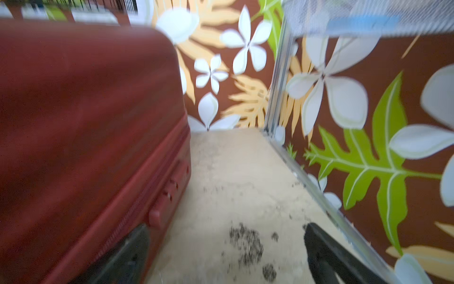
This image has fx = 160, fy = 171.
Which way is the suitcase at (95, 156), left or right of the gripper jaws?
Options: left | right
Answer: left
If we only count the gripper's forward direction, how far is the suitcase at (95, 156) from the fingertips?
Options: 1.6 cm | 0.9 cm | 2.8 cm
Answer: 2.8 cm
